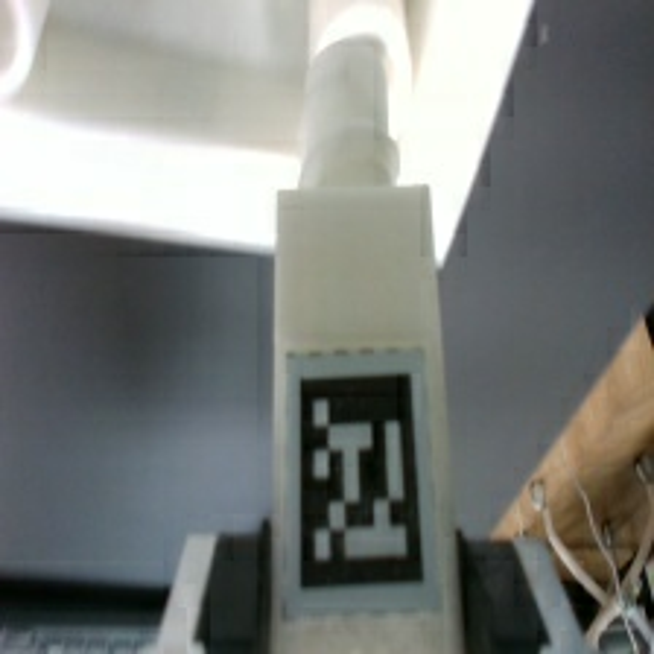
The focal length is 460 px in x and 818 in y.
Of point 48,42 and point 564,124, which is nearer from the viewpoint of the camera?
point 48,42

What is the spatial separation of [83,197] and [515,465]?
0.31 meters

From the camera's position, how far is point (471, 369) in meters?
0.28

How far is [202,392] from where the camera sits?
28.0 cm

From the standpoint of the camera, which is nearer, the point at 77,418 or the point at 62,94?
the point at 62,94

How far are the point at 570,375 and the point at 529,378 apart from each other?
2.7 cm

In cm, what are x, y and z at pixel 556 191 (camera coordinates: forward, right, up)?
(21.8, 10.6, 3.5)

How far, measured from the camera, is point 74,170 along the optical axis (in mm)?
160

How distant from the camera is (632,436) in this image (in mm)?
1655

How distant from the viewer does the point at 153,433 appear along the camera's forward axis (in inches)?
11.79

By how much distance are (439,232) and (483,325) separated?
9.3cm

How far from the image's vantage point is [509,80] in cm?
18.8

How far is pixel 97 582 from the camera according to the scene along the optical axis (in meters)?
0.41

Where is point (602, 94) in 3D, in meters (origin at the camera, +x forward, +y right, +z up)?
(0.194, 0.113, 0.054)

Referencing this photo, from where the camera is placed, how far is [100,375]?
0.871 ft

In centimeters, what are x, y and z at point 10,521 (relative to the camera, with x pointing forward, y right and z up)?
(34.5, -24.1, -8.4)

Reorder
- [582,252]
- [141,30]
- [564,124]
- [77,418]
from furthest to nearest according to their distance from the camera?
1. [77,418]
2. [582,252]
3. [564,124]
4. [141,30]

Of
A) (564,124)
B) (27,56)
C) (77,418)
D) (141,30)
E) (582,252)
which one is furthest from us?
(77,418)

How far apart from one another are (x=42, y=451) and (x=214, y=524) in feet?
0.41

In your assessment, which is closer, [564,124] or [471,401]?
[564,124]

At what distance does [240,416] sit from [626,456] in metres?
1.85

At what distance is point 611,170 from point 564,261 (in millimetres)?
36

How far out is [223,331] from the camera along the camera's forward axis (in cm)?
25.3
